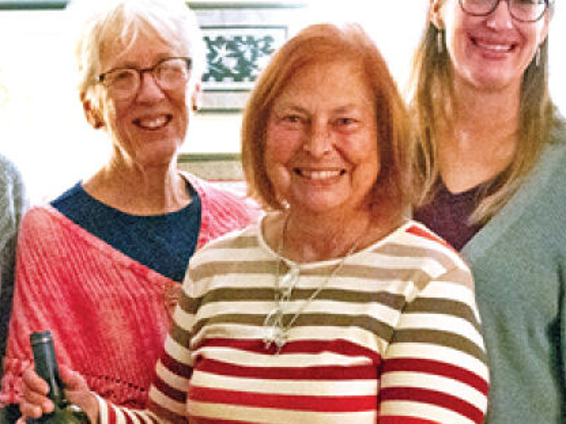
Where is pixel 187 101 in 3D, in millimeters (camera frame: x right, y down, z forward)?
(-138, -158, 1759)

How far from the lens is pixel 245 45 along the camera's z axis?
14.2ft

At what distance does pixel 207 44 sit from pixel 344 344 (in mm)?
3044

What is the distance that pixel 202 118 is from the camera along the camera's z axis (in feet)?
14.4

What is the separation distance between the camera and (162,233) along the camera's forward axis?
1731 millimetres

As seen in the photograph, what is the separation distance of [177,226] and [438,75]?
0.43m

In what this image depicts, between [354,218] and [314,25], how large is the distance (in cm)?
23

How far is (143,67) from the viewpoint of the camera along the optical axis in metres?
1.72

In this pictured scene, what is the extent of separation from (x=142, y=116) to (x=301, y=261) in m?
0.37

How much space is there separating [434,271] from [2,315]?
0.65 metres

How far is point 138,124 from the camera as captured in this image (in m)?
1.72

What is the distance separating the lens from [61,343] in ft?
5.41

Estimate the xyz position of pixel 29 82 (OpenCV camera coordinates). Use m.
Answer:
(-0.90, -0.46, 4.33)

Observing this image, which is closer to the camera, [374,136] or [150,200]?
[374,136]

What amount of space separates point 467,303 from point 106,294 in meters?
0.51

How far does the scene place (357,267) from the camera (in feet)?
4.73

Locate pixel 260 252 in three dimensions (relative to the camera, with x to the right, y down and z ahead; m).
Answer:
(-0.03, 0.05, 1.52)

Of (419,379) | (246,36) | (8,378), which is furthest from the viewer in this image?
(246,36)

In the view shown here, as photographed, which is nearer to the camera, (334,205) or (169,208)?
(334,205)

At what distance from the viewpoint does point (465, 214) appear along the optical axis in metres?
1.66

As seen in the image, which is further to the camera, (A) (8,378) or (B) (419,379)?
(A) (8,378)

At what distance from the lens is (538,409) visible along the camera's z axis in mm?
1592

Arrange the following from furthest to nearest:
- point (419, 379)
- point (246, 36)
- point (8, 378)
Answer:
1. point (246, 36)
2. point (8, 378)
3. point (419, 379)
